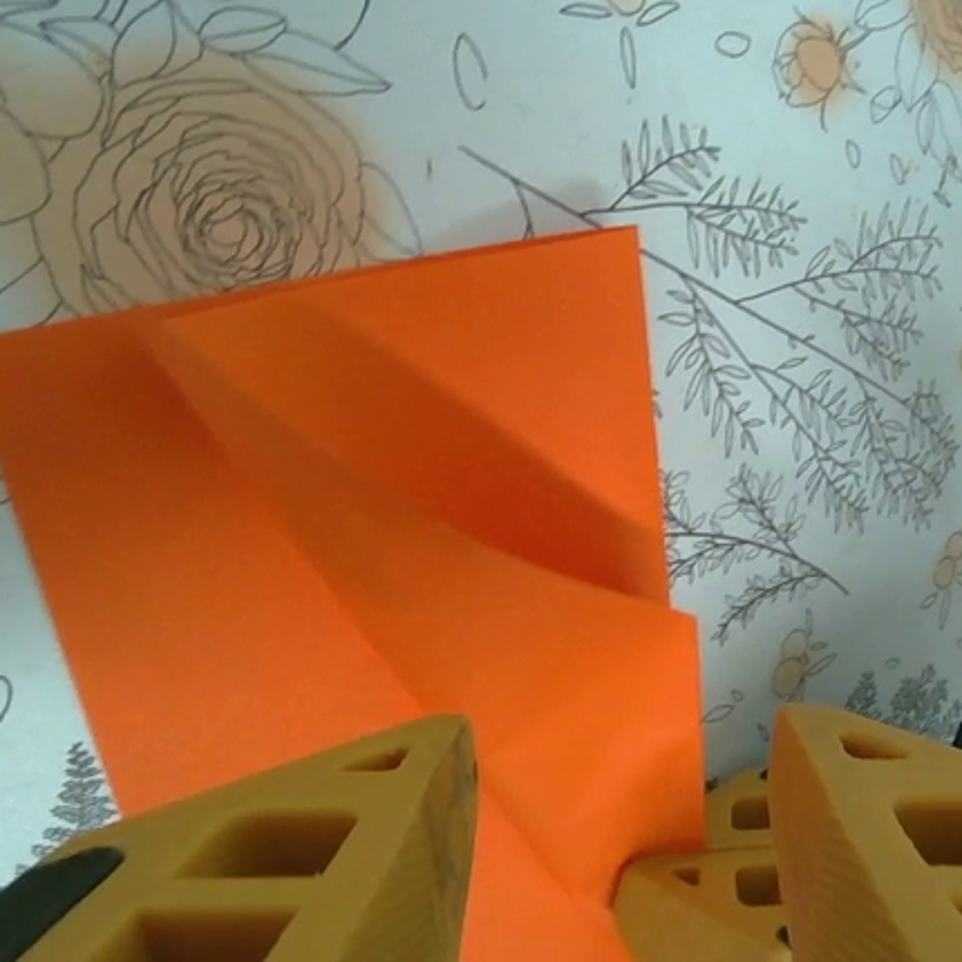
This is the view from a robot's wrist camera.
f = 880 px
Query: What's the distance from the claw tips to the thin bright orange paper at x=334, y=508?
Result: Right now, the thin bright orange paper at x=334, y=508 is 56 millimeters from the gripper tips.
